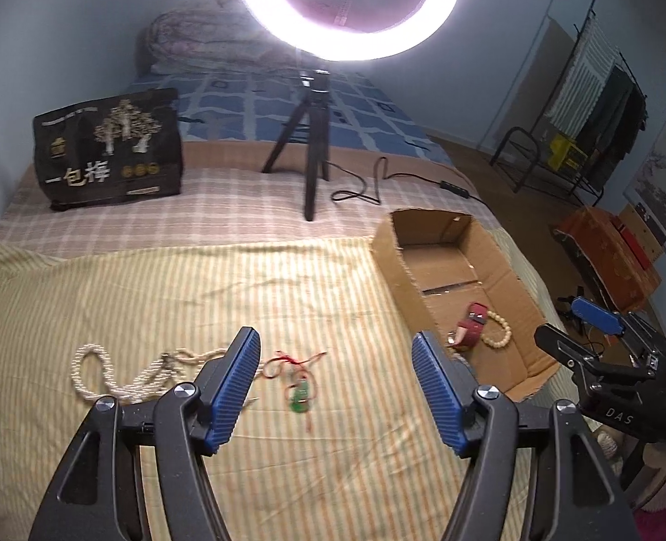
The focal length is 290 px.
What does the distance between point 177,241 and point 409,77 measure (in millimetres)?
1723

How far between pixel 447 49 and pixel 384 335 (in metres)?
1.829

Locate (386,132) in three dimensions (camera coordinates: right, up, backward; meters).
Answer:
(0.151, 0.386, -0.739)

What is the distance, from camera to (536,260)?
1159 mm

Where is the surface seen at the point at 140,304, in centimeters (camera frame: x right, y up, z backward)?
(-19.8, -3.6, -25.0)

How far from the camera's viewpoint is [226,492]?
0.172 meters

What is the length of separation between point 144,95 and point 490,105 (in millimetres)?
2167

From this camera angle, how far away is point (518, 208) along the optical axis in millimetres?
1457

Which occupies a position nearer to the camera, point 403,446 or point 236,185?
point 403,446

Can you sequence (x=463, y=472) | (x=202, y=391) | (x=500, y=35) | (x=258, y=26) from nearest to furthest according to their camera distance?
(x=202, y=391), (x=463, y=472), (x=258, y=26), (x=500, y=35)

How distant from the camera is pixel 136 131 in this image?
27.8 cm

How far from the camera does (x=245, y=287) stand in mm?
300

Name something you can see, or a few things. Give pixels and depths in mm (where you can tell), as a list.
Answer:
- pearl necklace (112, 374)
- black printed bag (109, 151): 274 mm
- green pendant (300, 388): 248 mm

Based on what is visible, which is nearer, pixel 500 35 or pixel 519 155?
pixel 500 35

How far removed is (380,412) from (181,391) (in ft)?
0.730

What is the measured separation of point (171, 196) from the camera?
358 millimetres

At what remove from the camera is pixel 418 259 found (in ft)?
1.271

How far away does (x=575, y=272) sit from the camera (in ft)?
4.017
